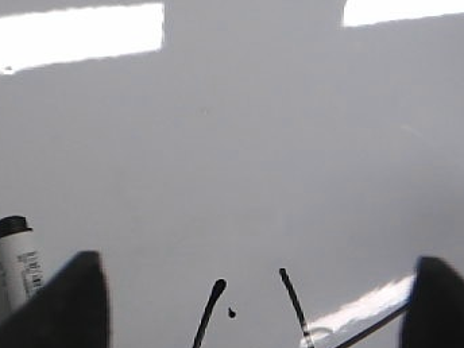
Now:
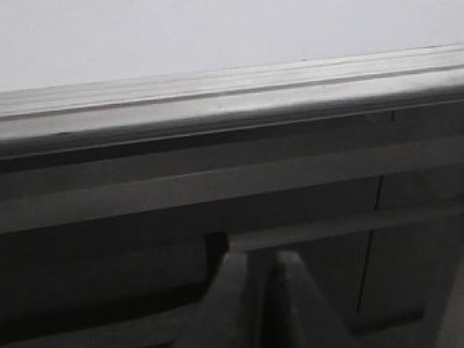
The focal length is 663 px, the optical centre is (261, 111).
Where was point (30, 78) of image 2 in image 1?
out of view
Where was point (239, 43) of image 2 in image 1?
out of view
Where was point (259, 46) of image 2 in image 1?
out of view
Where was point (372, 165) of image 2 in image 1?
out of view
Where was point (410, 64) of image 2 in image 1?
out of view
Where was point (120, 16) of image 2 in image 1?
out of view
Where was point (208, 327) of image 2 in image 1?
on the gripper
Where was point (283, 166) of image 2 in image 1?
out of view
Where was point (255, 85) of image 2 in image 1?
out of view
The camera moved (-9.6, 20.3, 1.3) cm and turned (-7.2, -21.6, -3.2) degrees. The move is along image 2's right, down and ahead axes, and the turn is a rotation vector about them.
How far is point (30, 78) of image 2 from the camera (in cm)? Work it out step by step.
Match in image 1: out of view, so can't triangulate
Depth ≈ 23.2 cm
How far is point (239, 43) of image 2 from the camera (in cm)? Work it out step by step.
Match in image 1: out of view, so can't triangulate
Depth ≈ 25.0 cm
